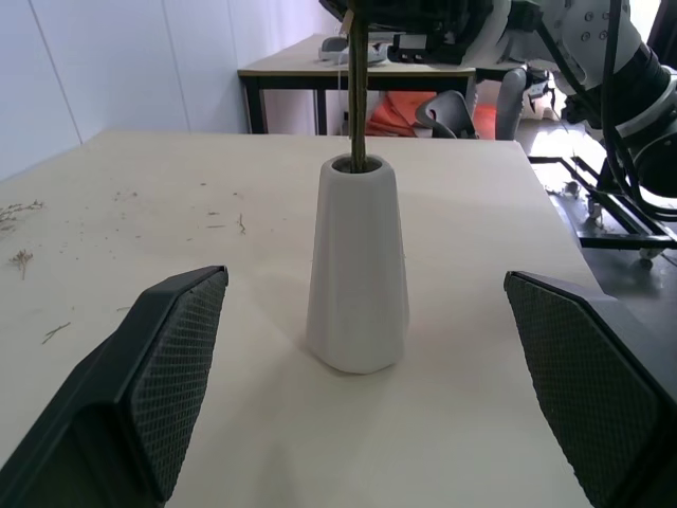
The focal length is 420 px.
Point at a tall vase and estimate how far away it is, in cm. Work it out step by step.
Pixel: (358, 306)
Opposite edges: (353, 373), (372, 157)
Apparent span = √((372 - 353)² + (373 - 157)²) = 217 px
True span ≈ 14.1 cm
Depth = focal length · true span / apparent span = 420 · 14.1 / 217 = 27.3 cm
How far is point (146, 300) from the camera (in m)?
0.075
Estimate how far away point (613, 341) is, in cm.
6.6
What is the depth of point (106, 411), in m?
0.057
